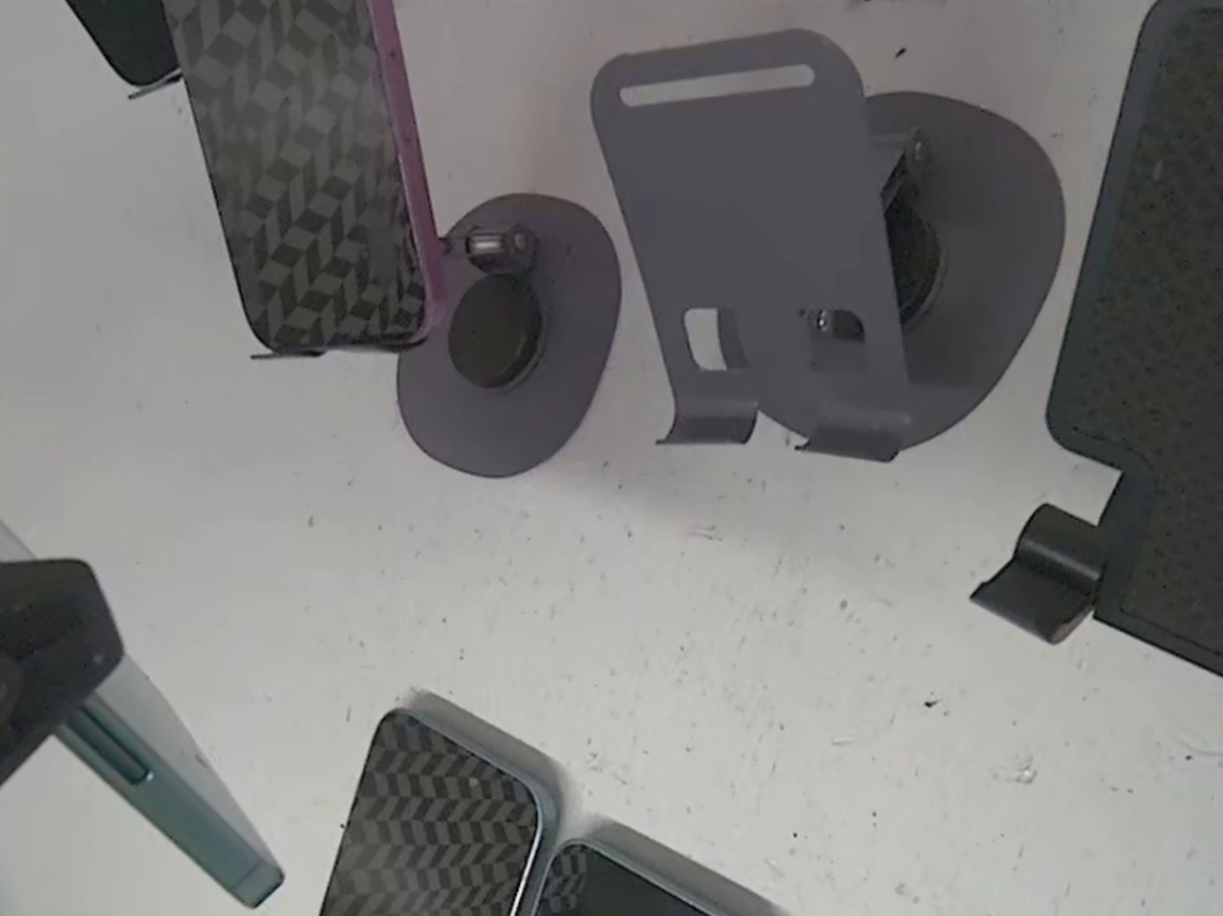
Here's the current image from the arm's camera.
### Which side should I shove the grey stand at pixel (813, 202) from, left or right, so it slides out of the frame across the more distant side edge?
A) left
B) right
B) right

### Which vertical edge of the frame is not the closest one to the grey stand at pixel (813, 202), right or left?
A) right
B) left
B) left

